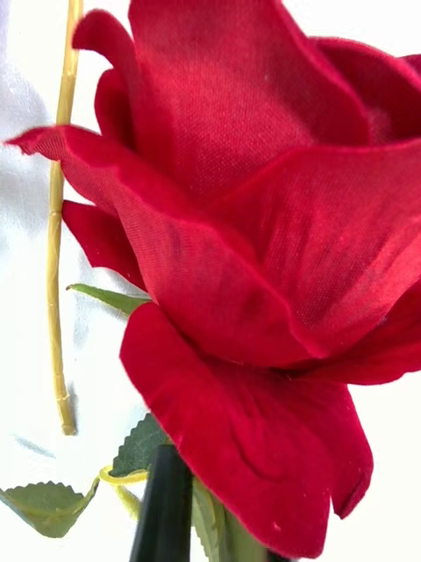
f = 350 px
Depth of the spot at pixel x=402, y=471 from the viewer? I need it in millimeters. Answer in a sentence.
The distance between the lens and the spot at pixel x=402, y=471 is 117 mm.
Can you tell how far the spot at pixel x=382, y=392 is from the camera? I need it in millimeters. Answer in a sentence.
The distance from the camera to the spot at pixel x=382, y=392 is 111 mm.
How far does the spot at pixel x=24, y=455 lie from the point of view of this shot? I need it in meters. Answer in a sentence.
In this image, the depth of the spot at pixel x=24, y=455 is roughly 0.114 m.
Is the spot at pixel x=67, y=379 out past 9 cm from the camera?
Yes
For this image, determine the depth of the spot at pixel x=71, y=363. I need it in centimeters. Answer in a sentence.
From the lens, the spot at pixel x=71, y=363 is about 10.7 cm away.
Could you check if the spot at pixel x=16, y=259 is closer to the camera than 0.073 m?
No
